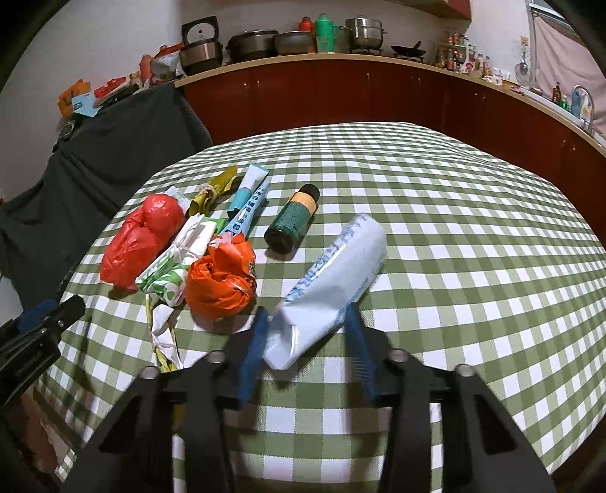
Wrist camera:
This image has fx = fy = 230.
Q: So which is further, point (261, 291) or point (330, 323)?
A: point (261, 291)
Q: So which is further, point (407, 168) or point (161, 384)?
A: point (407, 168)
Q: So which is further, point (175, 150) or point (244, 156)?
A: point (175, 150)
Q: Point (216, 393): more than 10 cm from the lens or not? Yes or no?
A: No.
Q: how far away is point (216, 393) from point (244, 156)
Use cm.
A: 33.7
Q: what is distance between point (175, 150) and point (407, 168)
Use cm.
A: 124.8
